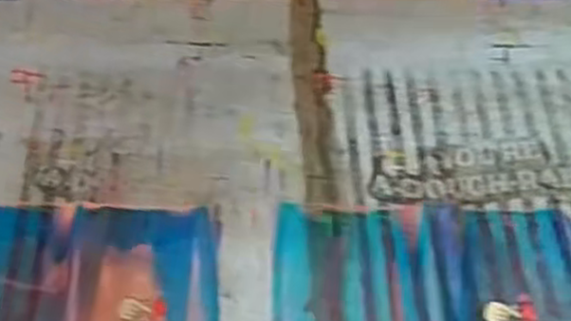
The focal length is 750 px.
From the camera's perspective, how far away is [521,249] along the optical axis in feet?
2.552

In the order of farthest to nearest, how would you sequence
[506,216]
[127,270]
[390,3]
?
[390,3], [506,216], [127,270]

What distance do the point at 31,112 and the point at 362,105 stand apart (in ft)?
1.192

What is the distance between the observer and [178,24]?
872mm

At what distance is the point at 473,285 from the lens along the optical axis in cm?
75.7

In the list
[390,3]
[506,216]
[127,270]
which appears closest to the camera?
[127,270]

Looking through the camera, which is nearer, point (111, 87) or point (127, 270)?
point (127, 270)

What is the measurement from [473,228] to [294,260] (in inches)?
7.14

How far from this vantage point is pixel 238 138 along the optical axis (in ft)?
2.655

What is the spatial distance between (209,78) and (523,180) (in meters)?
0.344

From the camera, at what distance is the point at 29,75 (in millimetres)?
817

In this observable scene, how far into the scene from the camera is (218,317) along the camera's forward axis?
716mm

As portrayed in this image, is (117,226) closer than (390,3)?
Yes

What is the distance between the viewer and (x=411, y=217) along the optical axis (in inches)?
30.80

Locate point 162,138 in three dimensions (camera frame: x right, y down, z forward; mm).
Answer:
(-132, -24, 796)

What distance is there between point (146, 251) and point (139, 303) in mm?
55

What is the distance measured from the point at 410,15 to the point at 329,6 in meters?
0.095

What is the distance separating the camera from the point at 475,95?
2.834ft

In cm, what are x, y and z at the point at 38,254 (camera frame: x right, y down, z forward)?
(-24.4, 9.4, 72.1)

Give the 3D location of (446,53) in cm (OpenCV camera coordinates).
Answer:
(18.0, -12.3, 88.4)

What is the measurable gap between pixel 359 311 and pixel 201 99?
0.279 m

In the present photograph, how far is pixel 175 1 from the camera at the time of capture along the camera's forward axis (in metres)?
0.892

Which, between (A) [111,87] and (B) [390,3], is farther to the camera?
(B) [390,3]
